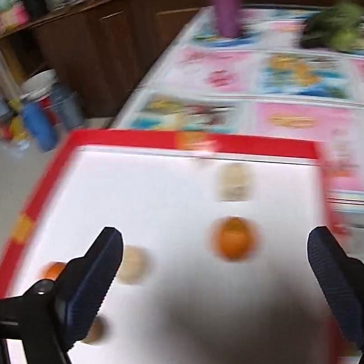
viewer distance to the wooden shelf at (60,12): 115.2 centimeters
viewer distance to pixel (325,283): 8.5 centimeters
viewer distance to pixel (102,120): 164.2 centimeters
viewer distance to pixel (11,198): 139.0 centimeters
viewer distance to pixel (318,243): 9.5 centimeters
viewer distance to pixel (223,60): 40.3 centimeters
